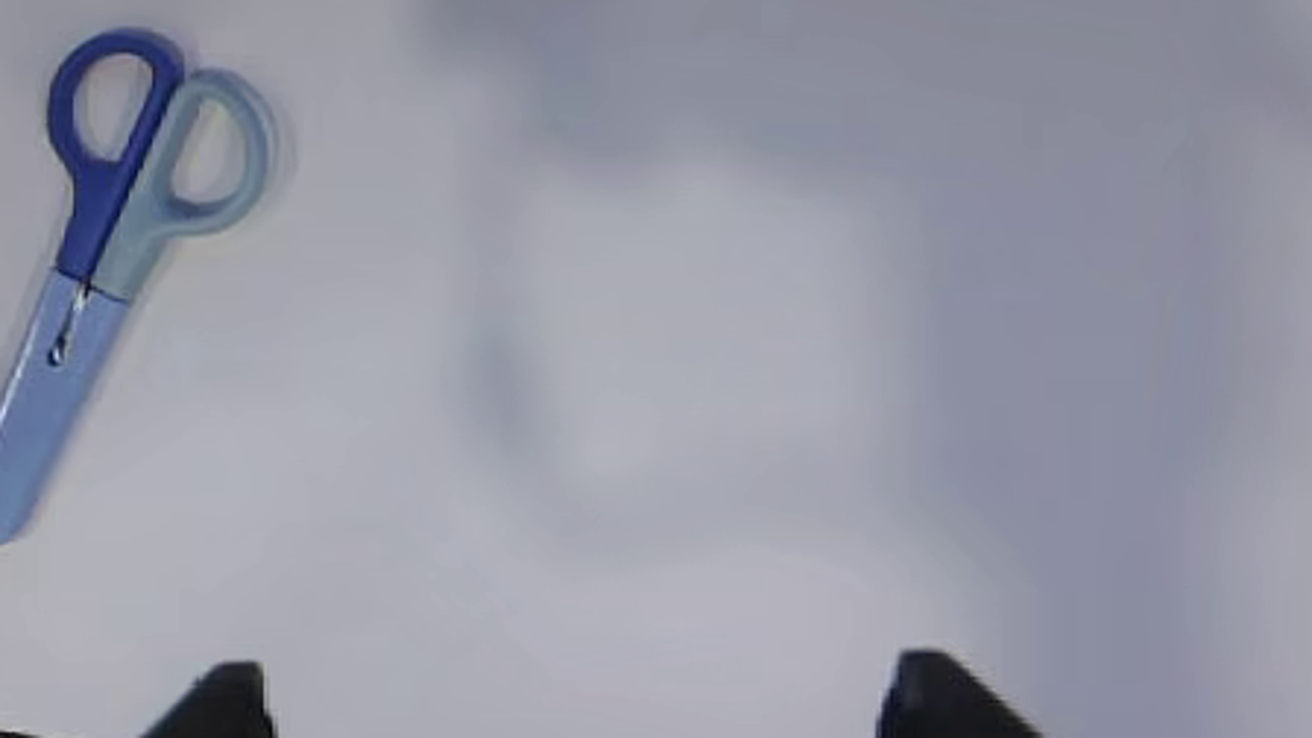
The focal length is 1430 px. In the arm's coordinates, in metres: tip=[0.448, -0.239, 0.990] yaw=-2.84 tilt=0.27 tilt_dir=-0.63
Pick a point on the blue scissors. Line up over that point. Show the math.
Blue scissors: at (89, 276)
Going straight down, the gripper lands at: (694, 325)
Offset right in the picture ≈ -0.134 m
Offset up in the picture ≈ 0.009 m
Picture right, in the arm's axes = (cos(yaw), sin(yaw)) = (cos(-2.84), sin(-2.84)) = (-0.955, -0.297)
Picture up, in the arm's axes = (-sin(yaw), cos(yaw)) = (0.297, -0.955)
Move = offset right × picture right + offset up × picture up = -0.134 × (-0.955, -0.297) + 0.009 × (0.297, -0.955) = (0.131, 0.031) m
Goal = tip + move = (0.448, -0.239) + (0.131, 0.031) = (0.579, -0.208) m
Length of the move = √(0.131² + 0.031²) = 0.135 m
Already lined up (within 0.02 m)? 0.135 ≥ 0.02, so no
